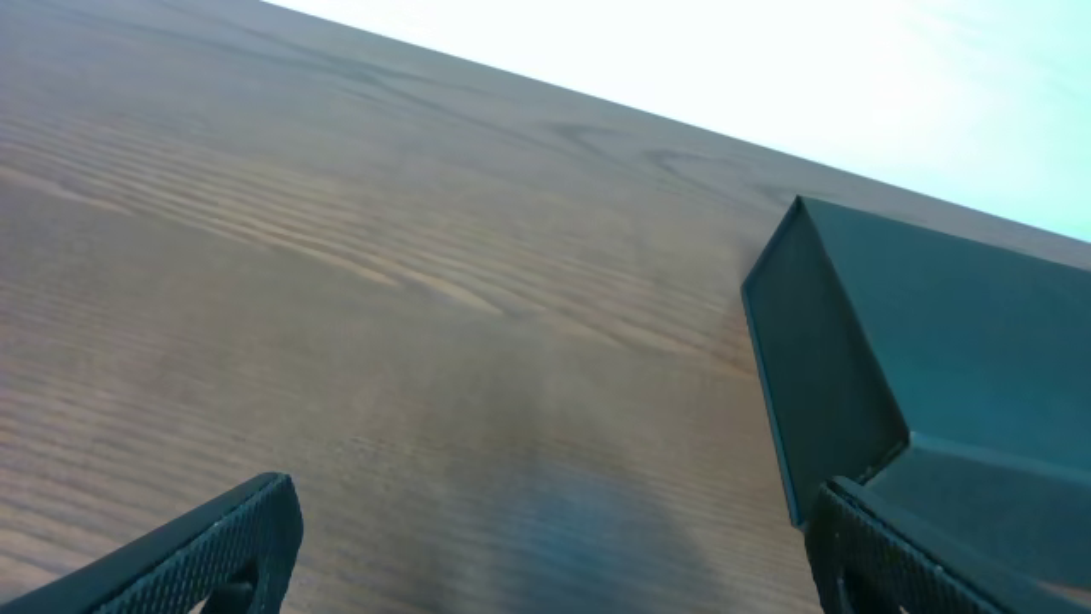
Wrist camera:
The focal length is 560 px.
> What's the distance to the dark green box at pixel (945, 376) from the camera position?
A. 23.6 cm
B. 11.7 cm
A
